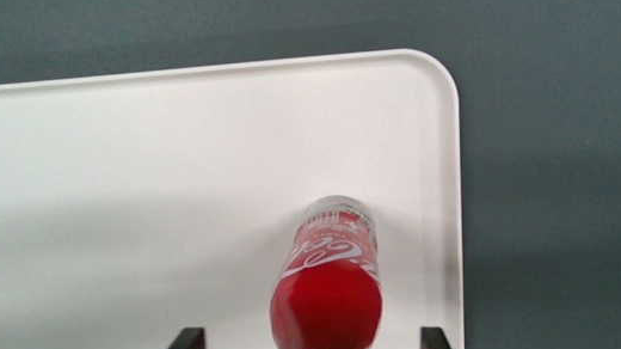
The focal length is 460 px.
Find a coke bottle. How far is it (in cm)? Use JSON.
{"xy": [325, 317], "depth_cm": 18.0}
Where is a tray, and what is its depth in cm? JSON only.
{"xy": [129, 199], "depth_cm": 31.6}
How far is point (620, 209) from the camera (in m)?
0.310
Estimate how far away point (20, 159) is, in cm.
31.2
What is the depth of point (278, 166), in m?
0.308
